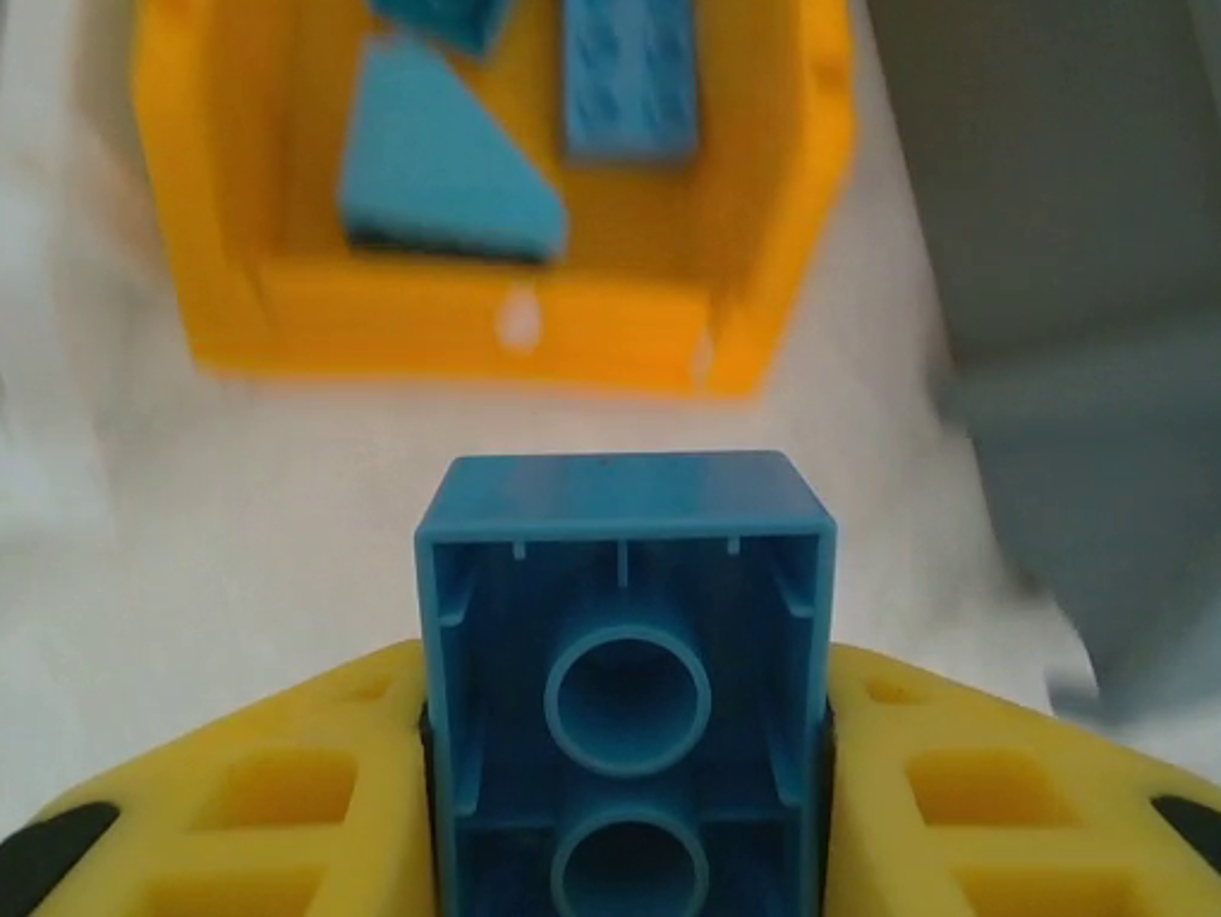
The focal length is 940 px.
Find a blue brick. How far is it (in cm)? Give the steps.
Pixel: (623, 606)
Edges: (429, 684), (824, 684)
Apparent span = 824 − 429 = 395 px
Physical span ≈ 3.2 cm
Distance from the camera = focal length × physical span ÷ apparent span = 940 × 3.2 ÷ 395 = 7.6 cm
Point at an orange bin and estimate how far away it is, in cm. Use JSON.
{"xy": [671, 293], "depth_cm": 19.7}
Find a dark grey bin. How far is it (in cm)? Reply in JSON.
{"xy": [1167, 389], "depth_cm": 16.8}
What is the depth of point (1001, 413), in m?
0.219
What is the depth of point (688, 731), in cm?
7.8
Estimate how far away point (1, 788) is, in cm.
19.5
